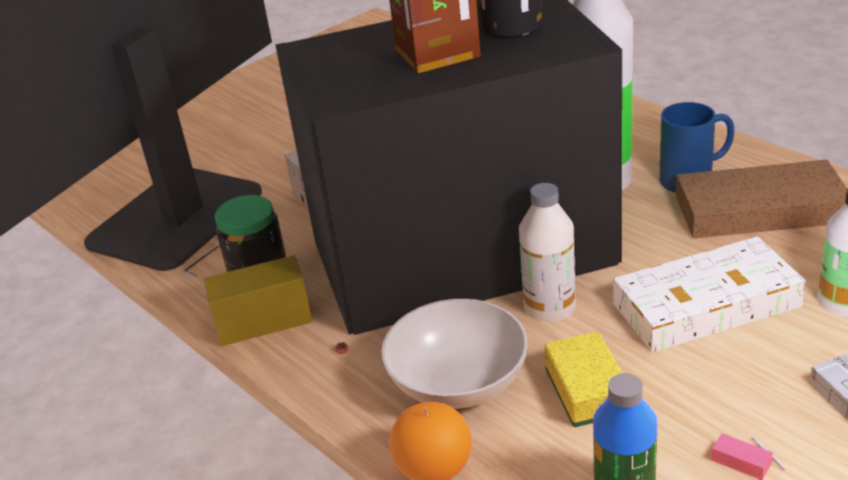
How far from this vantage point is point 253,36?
5.084 feet

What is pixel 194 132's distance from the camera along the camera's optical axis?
169.4 cm

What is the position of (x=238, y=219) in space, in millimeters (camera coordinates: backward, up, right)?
(-1280, 25, -226)

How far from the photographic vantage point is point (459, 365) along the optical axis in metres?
1.165

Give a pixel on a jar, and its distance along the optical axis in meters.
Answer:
(248, 232), 1.274 meters

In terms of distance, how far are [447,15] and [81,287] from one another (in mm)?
1899

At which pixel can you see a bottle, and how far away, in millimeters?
(547, 257), 1163 millimeters

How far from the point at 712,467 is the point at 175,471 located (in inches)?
55.80

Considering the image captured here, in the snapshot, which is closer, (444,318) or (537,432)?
(537,432)

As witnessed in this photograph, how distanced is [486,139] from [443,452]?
1.139 feet

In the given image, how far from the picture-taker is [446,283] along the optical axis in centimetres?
123.1

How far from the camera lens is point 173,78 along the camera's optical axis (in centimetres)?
141.8

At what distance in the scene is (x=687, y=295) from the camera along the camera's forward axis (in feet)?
3.834

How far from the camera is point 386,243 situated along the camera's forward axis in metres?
1.176

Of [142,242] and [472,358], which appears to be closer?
[472,358]

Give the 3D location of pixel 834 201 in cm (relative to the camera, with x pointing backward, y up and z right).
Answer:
(-129.1, 4.7, 50.5)

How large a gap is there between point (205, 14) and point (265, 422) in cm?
106.8

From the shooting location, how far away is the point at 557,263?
3.837 feet

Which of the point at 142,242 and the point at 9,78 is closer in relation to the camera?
the point at 9,78
